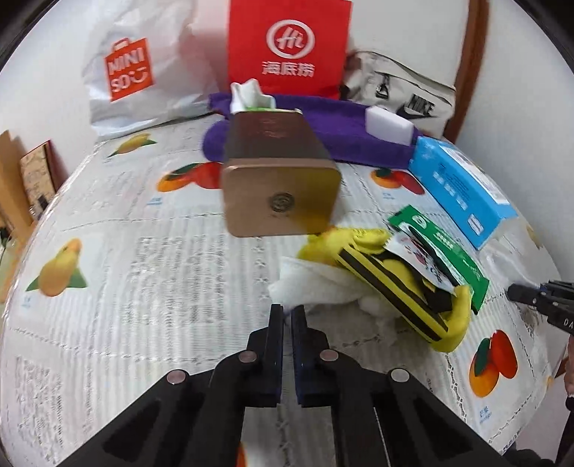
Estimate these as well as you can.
Q1. Give me the depth of the yellow-and-black striped fabric pouch @ (401, 292).
A1. 10.5 centimeters

Q2. From where the camera stands, is the crumpled white soft cloth @ (319, 288) or the spot at pixel (399, 148) closer?
A2. the crumpled white soft cloth @ (319, 288)

Q3. Compare the depth of the spot at pixel (222, 136) and the gold-capped dark box @ (278, 173); which is closer to the camera?
A3. the gold-capped dark box @ (278, 173)

Q4. How far is the spot at pixel (182, 130) from me, looking through this camera?
A4. 31.7 centimeters

Q5. Quick one: depth of the spot at pixel (294, 168)?
A5. 14.1 centimeters

Q6. The spot at pixel (154, 251) — depth?
A6. 15.6 centimeters

Q7. I want to know how far the spot at pixel (260, 117) is from the camera.
A7. 19.8 centimeters

Q8. How distant is the gold-capped dark box @ (278, 173) from the crumpled white soft cloth @ (319, 288)?
A8. 7.6 centimeters

